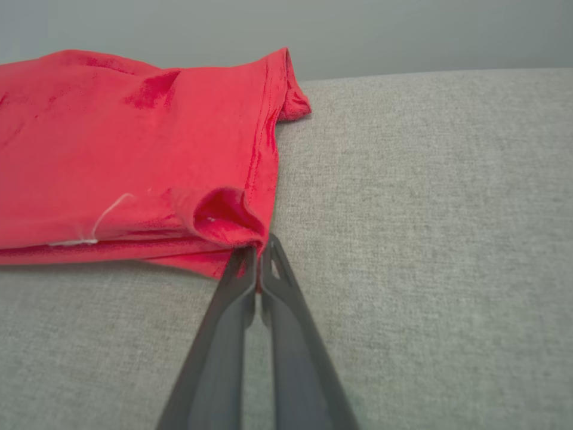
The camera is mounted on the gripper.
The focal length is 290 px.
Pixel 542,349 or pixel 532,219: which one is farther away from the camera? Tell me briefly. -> Pixel 532,219 lies farther out.
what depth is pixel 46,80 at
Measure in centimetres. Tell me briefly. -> The camera is 22.8 cm from pixel 46,80.
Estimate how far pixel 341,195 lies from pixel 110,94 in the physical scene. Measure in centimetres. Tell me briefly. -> Somewhere around 19.6 cm.
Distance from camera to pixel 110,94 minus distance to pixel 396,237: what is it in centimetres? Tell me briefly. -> 7.2 cm.
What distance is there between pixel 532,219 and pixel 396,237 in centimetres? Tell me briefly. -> Somewhere around 6.0 cm.
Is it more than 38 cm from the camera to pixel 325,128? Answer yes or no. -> No.
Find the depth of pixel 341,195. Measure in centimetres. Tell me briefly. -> It's roughly 15.7 cm from the lens.
